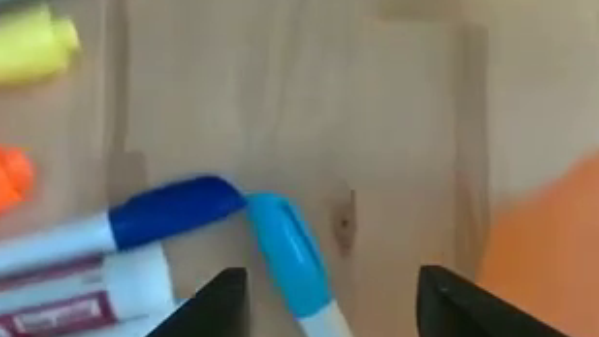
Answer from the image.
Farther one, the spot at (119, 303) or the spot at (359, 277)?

spot at (359, 277)

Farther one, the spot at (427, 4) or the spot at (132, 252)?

spot at (427, 4)

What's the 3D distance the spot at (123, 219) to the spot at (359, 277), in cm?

7.3

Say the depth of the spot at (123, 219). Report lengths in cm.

17.6

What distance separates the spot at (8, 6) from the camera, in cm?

18.6

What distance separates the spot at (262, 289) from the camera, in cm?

18.9

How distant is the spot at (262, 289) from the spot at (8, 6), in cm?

11.3

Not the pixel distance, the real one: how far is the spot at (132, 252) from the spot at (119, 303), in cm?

1.4

